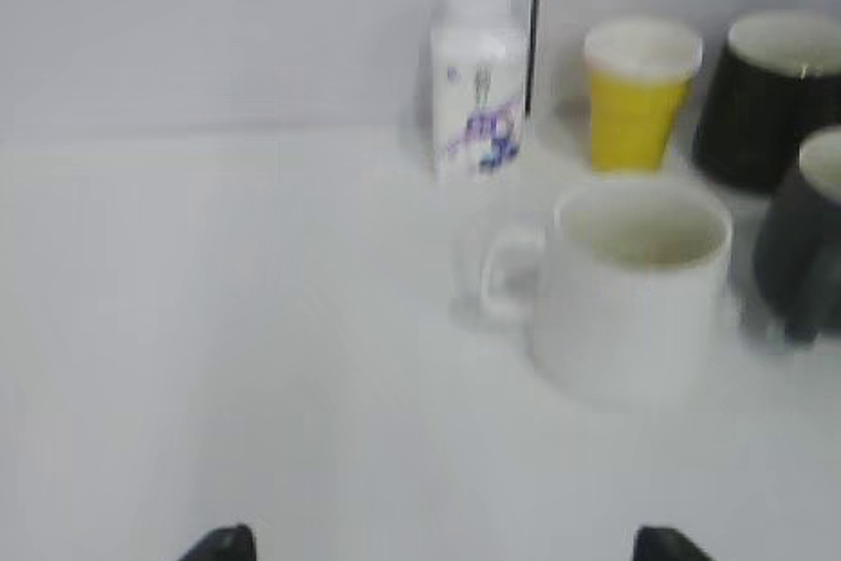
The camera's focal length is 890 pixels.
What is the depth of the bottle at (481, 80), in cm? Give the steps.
Real size: about 5.6 cm
Edges: (434, 80), (526, 80)
Size in pixels = 526 - 434 = 92 px
Distance from the camera = focal length * real size / size in pixels = 890 * 5.6 / 92 = 54.2 cm
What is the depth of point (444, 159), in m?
0.57
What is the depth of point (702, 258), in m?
0.43
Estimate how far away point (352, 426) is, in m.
0.43
